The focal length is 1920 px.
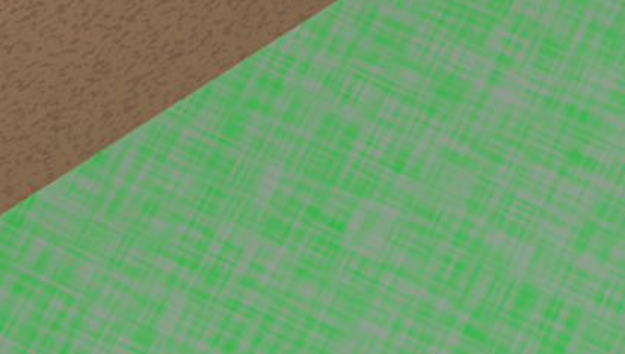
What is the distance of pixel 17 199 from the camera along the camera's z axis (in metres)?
0.47

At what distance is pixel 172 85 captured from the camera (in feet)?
1.55

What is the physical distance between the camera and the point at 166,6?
0.43 m

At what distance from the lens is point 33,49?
41.0cm

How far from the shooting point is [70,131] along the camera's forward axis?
45.9 centimetres

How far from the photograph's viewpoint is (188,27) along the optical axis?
1.473 feet

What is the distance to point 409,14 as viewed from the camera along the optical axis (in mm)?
488
